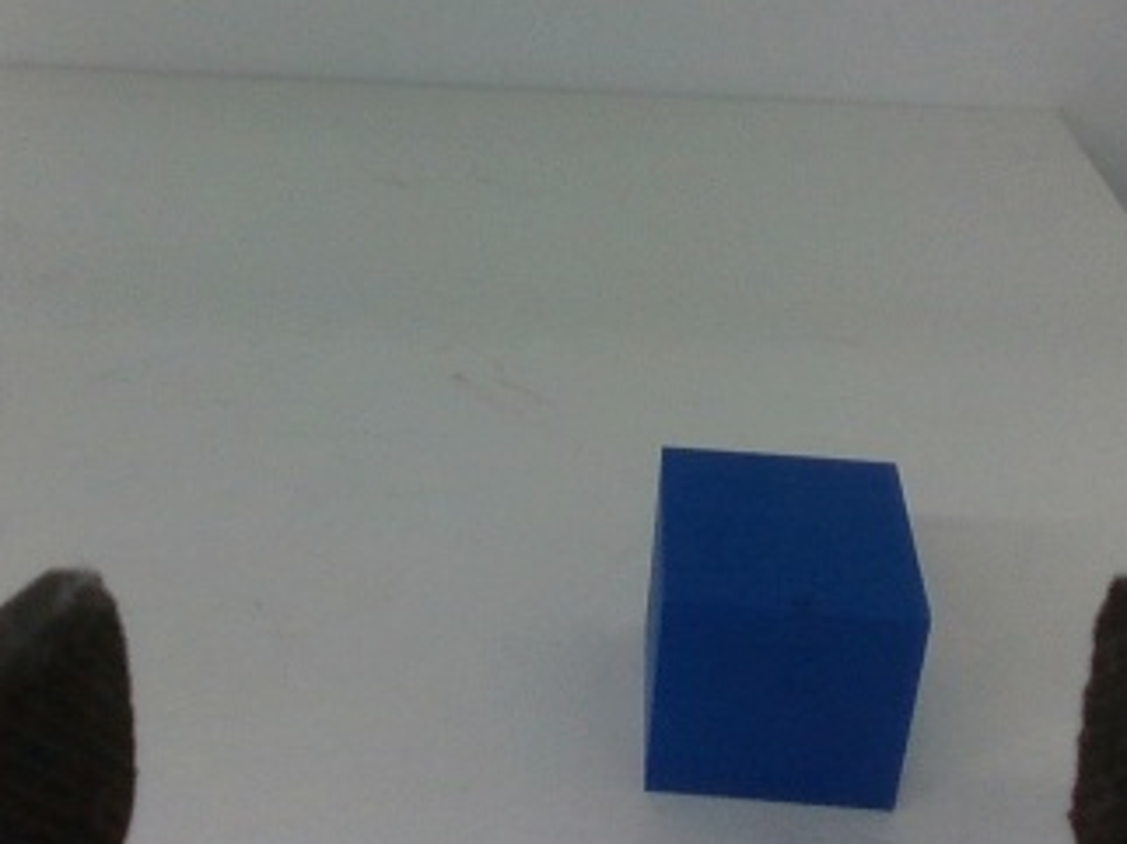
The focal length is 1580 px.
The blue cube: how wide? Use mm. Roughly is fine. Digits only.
50
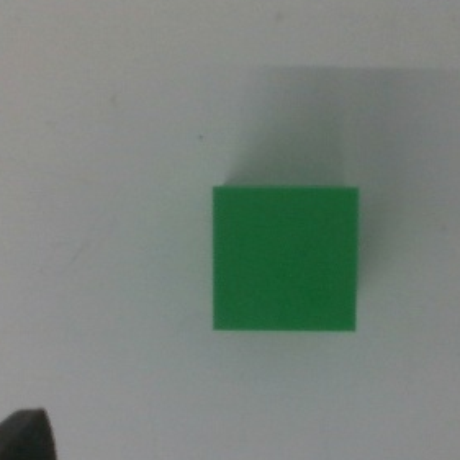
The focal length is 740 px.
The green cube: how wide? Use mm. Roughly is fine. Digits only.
48
